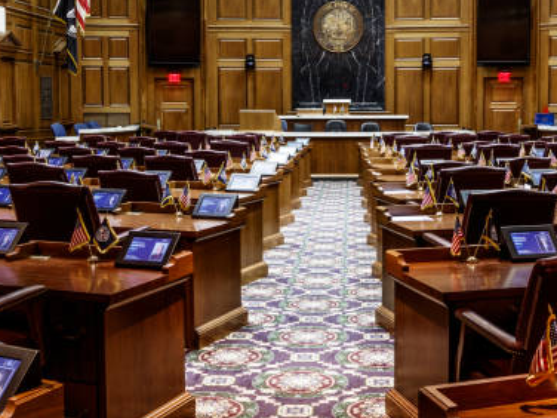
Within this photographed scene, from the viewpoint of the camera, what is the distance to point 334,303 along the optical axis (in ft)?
21.4

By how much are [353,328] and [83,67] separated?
18.3 meters

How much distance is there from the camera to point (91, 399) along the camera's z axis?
11.6 ft

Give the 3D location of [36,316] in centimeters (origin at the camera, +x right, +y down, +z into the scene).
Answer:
(-98, 43, 331)

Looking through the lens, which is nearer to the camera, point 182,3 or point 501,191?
point 501,191

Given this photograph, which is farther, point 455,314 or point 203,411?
point 203,411

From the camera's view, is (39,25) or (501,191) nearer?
(501,191)

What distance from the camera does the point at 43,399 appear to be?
221 cm

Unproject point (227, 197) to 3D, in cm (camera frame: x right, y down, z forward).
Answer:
(-35, -8, 552)

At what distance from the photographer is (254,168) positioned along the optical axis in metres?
8.17

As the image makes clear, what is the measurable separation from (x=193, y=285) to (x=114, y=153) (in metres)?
5.33

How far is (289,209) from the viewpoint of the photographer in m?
11.4

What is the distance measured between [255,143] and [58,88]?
1039 centimetres

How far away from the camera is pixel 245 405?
4.32 m

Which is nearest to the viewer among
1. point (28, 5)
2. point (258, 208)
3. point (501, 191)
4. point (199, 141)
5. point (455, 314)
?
point (455, 314)

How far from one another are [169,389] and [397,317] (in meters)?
1.20

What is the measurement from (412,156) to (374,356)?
11.7ft

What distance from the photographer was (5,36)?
1803 cm

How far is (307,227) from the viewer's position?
1071 cm

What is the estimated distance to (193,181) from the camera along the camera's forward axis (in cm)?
712

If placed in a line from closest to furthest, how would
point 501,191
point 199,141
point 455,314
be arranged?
1. point 455,314
2. point 501,191
3. point 199,141

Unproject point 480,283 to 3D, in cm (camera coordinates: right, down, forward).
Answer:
(86, 32, 332)

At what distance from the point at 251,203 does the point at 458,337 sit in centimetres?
368
